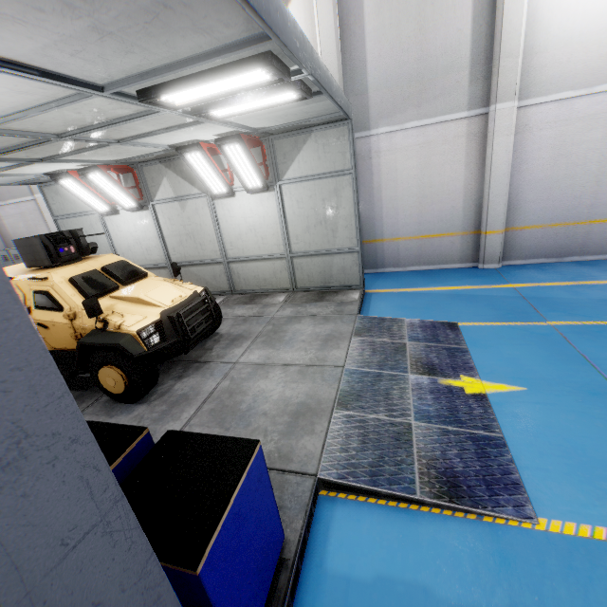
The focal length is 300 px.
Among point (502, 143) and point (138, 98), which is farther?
point (502, 143)

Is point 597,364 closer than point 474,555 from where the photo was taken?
No

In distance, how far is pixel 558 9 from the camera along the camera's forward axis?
6605mm

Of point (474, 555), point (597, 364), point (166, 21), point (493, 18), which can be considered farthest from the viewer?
point (493, 18)

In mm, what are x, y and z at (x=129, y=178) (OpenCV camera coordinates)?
(-5044, -3615, 8797)

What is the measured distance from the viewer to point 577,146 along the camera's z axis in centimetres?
742

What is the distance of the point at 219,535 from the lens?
1.66 meters

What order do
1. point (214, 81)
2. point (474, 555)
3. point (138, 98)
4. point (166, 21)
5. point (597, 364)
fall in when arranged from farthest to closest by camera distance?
point (597, 364) → point (138, 98) → point (214, 81) → point (474, 555) → point (166, 21)

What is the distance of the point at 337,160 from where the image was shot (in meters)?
7.17

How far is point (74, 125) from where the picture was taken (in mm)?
4254

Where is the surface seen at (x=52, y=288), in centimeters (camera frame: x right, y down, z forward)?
(-406, -24, 491)

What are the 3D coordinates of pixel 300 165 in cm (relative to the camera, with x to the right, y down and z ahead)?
(-8, -338, 743)

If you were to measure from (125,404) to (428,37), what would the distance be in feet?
33.7

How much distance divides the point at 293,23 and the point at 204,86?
109 cm

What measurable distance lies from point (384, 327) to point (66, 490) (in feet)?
18.9

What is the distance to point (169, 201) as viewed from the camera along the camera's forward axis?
8750 mm

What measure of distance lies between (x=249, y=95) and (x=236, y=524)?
14.9 feet

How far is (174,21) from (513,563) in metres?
4.88

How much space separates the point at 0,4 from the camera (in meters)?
1.73

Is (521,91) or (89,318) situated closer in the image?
(89,318)

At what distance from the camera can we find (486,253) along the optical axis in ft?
28.4

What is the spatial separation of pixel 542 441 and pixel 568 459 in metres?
0.26

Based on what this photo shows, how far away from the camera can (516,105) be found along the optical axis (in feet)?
23.9
